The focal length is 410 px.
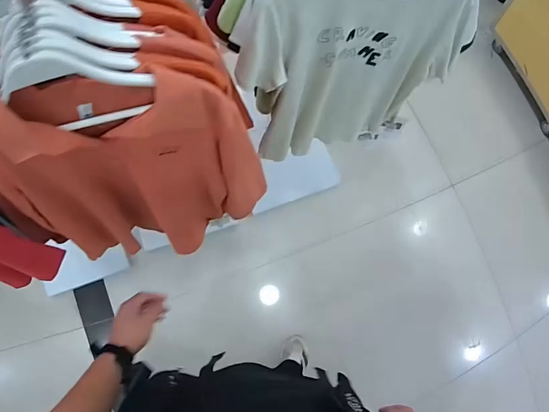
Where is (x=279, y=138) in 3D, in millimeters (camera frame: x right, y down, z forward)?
(12, -149, 901)

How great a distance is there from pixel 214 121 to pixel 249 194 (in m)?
0.316

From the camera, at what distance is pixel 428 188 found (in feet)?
5.757

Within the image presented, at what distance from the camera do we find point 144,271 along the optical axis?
156.9 centimetres

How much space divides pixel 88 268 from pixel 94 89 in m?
1.255

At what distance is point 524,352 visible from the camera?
1520mm

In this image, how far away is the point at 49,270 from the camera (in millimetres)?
764

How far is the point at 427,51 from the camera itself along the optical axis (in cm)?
73.1

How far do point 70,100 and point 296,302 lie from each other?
59.08 inches

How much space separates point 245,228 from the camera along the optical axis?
1698 mm

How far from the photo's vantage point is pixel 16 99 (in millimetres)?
391

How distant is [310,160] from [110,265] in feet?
2.932

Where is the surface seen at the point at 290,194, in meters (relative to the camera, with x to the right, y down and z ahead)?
(0.066, -0.046, 1.640)

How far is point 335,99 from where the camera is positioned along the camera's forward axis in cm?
84.6

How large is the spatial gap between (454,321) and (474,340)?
0.140m

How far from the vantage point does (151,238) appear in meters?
1.558

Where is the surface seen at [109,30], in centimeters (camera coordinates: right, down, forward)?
(-19.6, -20.6, 42.3)

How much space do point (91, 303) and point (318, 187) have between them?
1065mm
